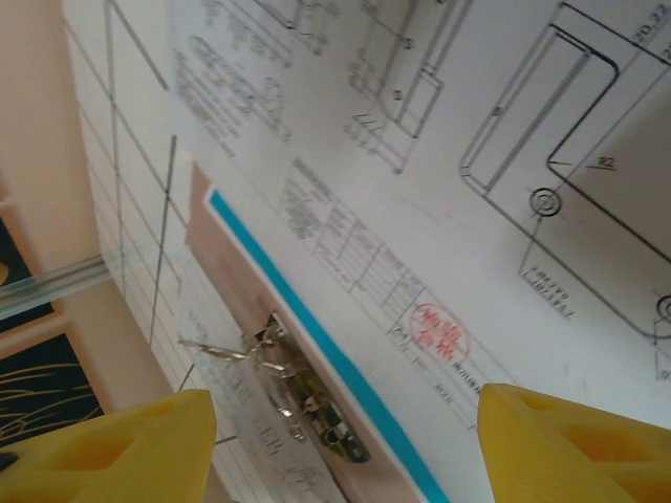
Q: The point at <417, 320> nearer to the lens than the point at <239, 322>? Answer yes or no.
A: yes
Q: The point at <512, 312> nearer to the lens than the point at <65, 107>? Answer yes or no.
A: yes
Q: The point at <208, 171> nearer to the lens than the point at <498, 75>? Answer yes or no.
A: no
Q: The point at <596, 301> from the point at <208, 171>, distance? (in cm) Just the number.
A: 21.2
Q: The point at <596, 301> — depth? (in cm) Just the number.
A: 10.1
